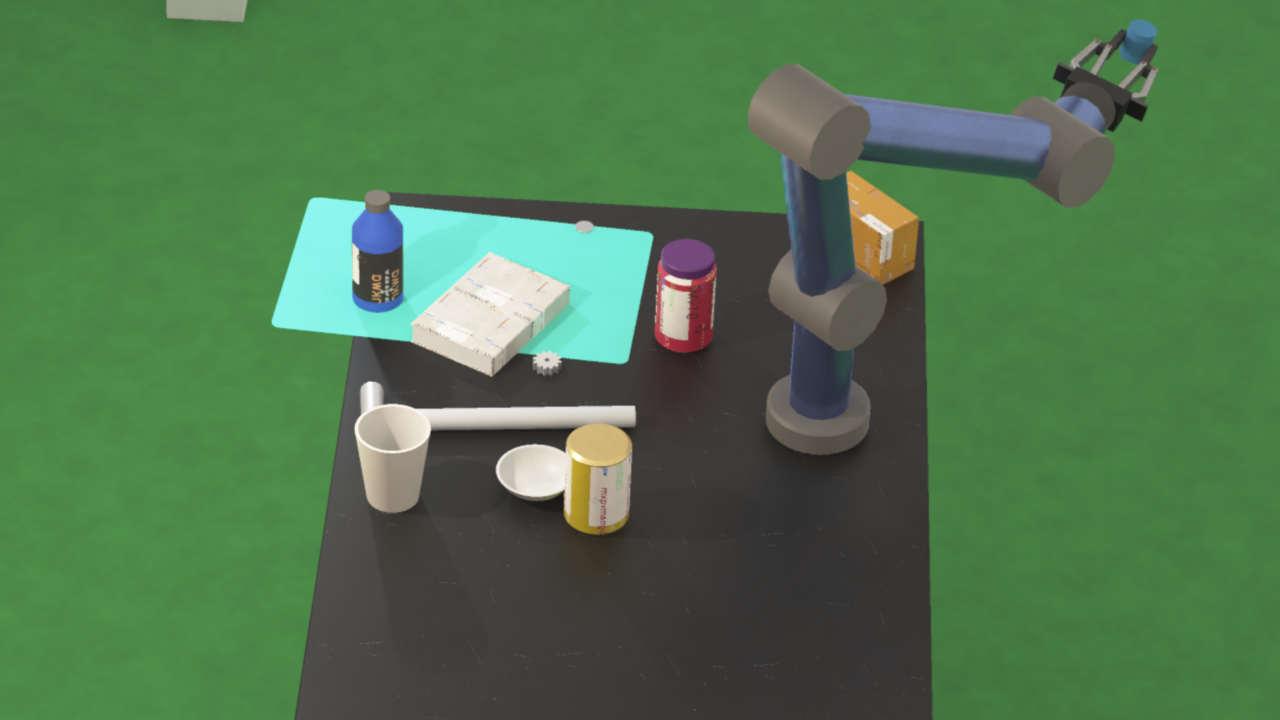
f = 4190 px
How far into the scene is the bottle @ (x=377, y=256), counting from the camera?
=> approx. 501 cm
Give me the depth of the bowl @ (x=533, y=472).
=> approx. 483 cm
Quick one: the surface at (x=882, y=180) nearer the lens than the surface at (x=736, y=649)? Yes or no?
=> no
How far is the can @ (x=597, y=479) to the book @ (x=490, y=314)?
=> approx. 39 cm
